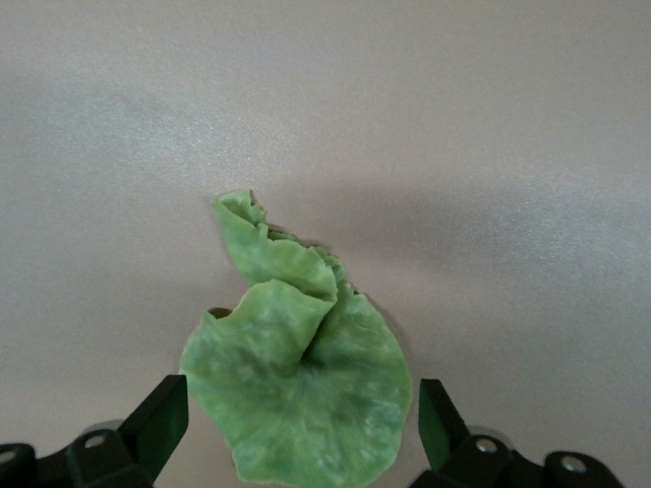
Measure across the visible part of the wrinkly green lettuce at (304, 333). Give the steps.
Physical span ≈ 9.7 cm
Edge pixels: (197, 398), (365, 297)
Apparent span = √((365 - 197)² + (398 - 297)²) = 196 px
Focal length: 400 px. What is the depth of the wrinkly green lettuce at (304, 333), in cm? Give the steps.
Depth = focal length · physical span / apparent span = 400 · 9.7 / 196 = 19.8 cm
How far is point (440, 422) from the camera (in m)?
0.12
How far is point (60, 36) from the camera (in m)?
0.17
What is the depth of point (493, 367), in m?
0.19
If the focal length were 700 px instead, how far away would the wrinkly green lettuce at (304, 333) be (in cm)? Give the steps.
Depth = focal length · physical span / apparent span = 700 · 9.7 / 196 = 34.6 cm
